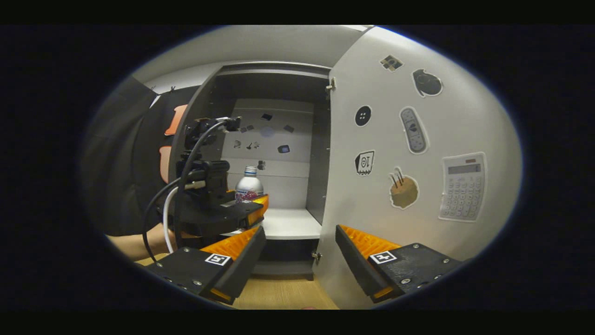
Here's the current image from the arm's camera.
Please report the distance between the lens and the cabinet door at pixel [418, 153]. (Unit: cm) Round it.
9 cm
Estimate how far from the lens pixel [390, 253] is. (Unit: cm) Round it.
7 cm
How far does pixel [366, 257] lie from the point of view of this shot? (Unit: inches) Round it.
3 in
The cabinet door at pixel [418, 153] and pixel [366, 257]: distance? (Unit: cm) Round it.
10 cm
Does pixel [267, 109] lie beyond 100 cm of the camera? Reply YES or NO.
NO
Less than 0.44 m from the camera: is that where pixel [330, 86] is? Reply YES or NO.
YES
